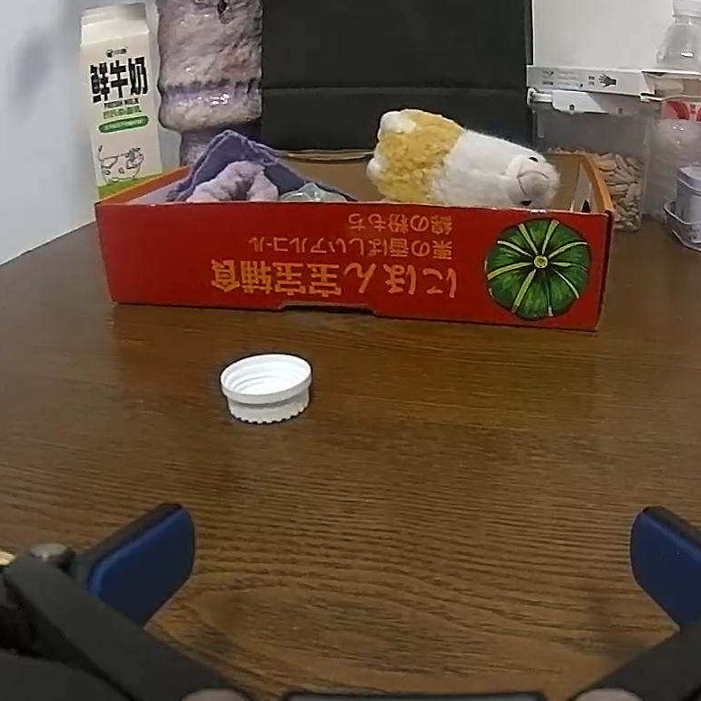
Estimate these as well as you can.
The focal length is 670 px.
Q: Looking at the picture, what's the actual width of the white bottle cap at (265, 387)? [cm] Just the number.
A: 4.0
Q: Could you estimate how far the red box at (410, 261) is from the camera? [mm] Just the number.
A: 382
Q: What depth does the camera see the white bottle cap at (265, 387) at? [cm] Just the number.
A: 29.2
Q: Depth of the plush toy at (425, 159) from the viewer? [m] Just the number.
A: 0.395
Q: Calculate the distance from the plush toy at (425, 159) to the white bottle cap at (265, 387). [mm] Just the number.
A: 183
